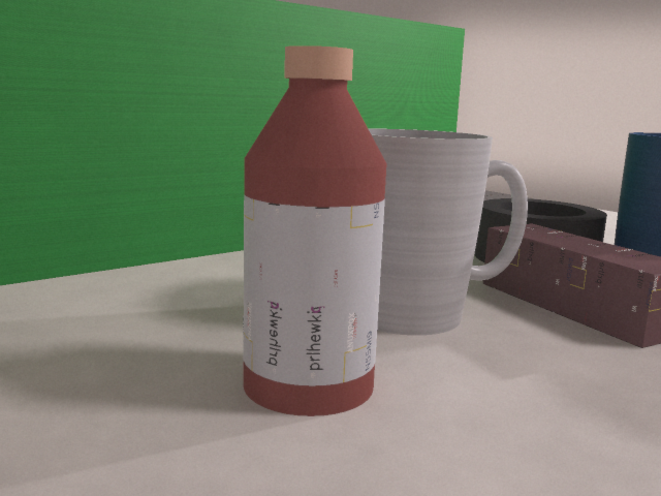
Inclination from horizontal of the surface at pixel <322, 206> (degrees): 88
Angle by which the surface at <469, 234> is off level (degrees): 85
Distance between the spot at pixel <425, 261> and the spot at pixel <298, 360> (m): 0.122
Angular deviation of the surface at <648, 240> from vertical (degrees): 2
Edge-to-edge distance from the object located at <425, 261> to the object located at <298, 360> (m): 0.045
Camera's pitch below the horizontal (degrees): 14
